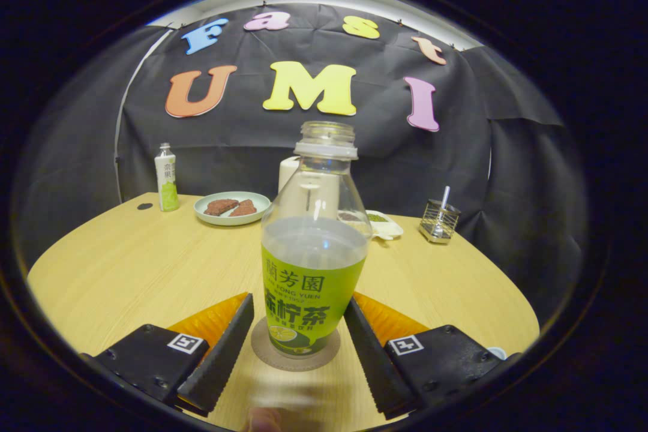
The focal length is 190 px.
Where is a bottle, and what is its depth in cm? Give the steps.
Pixel: (317, 230)
Edge pixels: (261, 239), (369, 239)
Size in pixels = 369 − 261 = 108 px
Physical size ≈ 5.8 cm
Depth = focal length × physical size ÷ size in pixels = 190 × 5.8 ÷ 108 = 10.2 cm
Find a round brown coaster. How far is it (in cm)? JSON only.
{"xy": [293, 363], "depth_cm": 13.5}
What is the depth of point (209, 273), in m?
0.265
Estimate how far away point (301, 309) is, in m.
0.104
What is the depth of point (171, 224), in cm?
42.5
